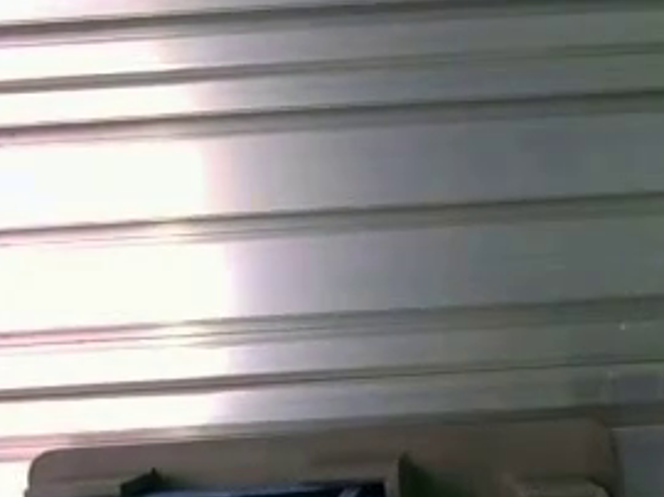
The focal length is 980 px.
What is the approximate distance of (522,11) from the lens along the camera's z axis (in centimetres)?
37.5

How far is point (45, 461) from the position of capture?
1.205ft

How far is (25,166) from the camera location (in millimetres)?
388

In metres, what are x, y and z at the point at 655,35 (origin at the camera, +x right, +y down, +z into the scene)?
(0.124, -0.082, 0.369)

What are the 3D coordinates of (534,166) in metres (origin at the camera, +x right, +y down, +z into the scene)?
(0.078, -0.031, 0.368)

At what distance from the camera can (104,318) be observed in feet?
1.242

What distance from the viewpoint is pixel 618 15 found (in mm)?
371

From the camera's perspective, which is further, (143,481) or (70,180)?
(70,180)

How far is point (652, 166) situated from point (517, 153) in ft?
0.170

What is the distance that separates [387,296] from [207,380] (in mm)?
75

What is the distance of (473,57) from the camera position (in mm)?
375

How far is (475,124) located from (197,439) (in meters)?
0.159

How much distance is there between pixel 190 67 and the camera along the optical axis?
1.265 ft

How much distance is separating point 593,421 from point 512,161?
0.338ft

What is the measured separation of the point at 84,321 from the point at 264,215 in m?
0.079

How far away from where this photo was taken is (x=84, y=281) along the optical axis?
0.381m

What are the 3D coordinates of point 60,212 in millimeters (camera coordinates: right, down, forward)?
(-103, -13, 385)

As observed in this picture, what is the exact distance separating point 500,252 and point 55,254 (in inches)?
6.68

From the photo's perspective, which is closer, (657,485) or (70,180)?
(657,485)

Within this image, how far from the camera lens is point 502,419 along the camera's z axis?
0.359 meters
